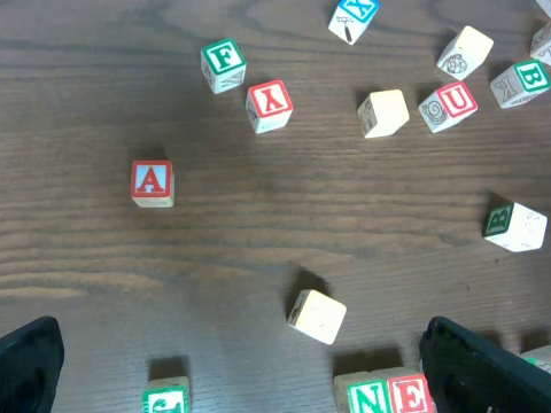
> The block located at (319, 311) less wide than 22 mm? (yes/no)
no
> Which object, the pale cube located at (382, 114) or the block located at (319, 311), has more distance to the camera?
pale cube
